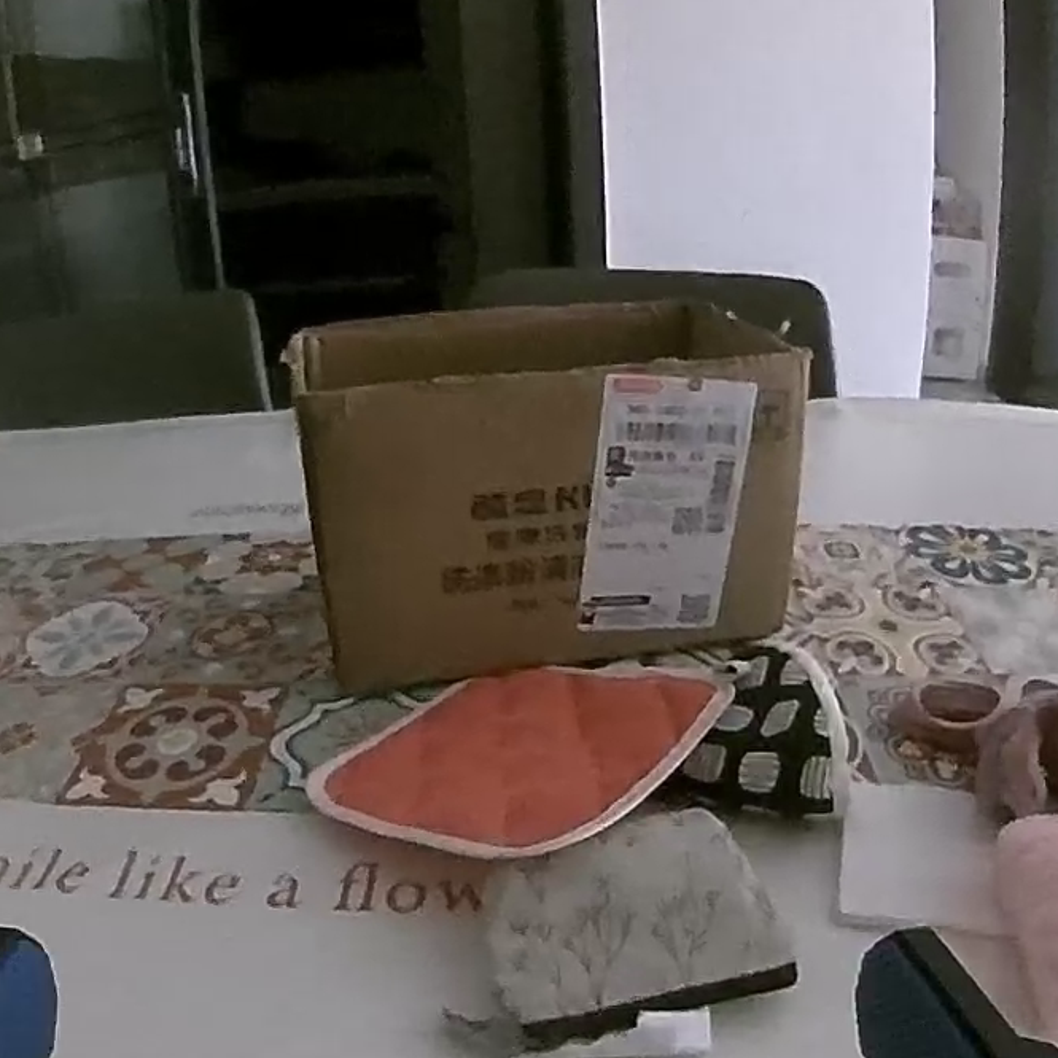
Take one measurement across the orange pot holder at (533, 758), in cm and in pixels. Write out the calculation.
Actual size ≈ 16.1 cm
Opposite edges: (314, 801), (707, 731)
Apparent size = √((707 - 314)² + (801 - 731)²) = 399 px
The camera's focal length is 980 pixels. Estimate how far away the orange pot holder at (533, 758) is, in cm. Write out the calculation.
Depth = focal length · actual size / apparent size = 980 · 16.1 / 399 = 39.5 cm
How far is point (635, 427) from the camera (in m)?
0.425
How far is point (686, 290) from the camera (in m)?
0.896
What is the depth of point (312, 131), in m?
1.666
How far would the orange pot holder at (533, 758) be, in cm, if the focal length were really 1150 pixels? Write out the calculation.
Depth = focal length · actual size / apparent size = 1150 · 16.1 / 399 = 46.4 cm
